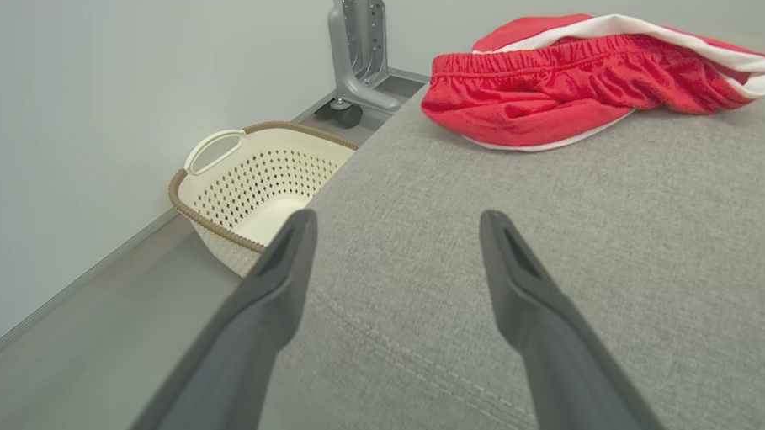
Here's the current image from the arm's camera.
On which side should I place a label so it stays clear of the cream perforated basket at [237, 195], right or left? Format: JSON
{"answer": "right"}
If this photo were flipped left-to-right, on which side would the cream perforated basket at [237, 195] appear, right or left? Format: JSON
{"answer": "right"}
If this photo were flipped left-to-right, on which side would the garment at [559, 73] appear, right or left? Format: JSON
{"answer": "left"}
